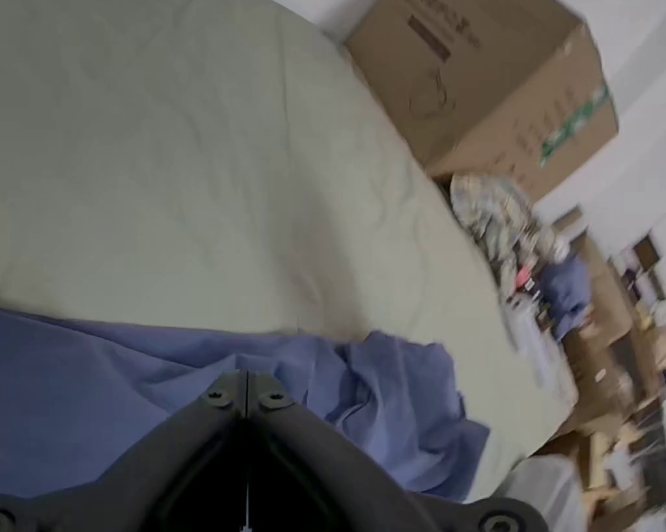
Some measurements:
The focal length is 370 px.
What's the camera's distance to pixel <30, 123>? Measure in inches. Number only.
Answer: 8.2
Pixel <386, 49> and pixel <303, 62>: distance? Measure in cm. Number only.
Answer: 38.4
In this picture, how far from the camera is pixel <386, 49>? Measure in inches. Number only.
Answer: 36.5
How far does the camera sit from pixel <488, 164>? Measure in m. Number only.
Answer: 0.832
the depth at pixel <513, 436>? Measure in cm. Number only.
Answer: 51.0
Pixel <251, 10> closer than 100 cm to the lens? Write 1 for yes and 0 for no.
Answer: 1
